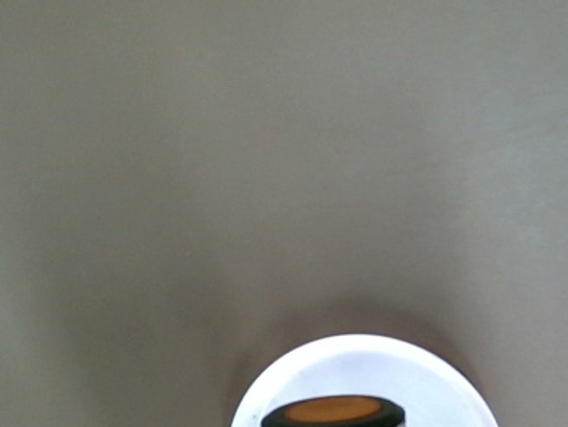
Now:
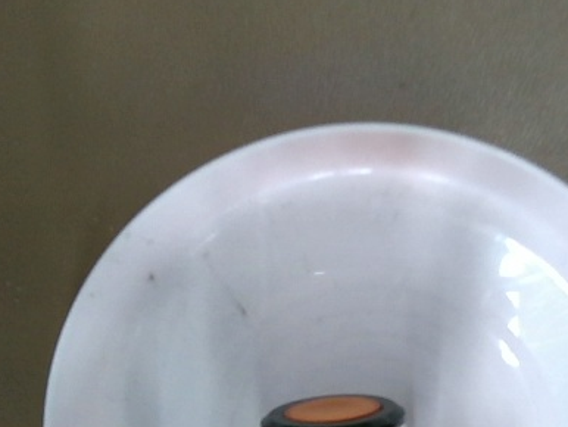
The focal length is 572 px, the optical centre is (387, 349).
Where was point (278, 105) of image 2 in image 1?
[284, 331]
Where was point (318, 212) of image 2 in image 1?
[313, 371]
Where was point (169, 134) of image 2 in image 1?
[245, 355]
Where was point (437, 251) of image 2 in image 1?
[366, 372]
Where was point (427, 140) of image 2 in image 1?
[343, 336]
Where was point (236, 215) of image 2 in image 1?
[280, 382]
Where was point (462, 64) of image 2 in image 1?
[352, 293]
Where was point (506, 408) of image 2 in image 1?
out of view
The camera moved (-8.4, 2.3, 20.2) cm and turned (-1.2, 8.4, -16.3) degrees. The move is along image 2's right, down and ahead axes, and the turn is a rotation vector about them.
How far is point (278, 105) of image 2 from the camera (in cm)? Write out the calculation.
Same point in image 1: (284, 331)
Lens distortion: small
Corrected for the turn = (284, 331) rotated by (1.2, -8.4, 16.3) degrees = (207, 277)
Parallax in y = 277 - 105 = 172 px
Pixels from centre = 277 - 349 = -72 px
Depth = (focal length * move down - pixels from centre * move ahead) / parallax = (572 * 2.3 - (-72) * 20.2) / 172 = (1315.6 - (-1454.4)) / 172 = 2770 / 172 = 16.1 cm
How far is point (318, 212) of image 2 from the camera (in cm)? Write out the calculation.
Same point in image 1: (313, 371)
Lens distortion: small
Corrected for the turn = (313, 371) rotated by (1.2, -8.4, 16.3) degrees = (225, 325)
Parallax in y = 325 - 212 = 113 px
Pixels from centre = 325 - 349 = -24 px
Depth = (focal length * move down - pixels from centre * move ahead) / parallax = (572 * 2.3 - (-24) * 20.2) / 113 = (1315.6 - (-484.8)) / 113 = 1800.4 / 113 = 15.9 cm
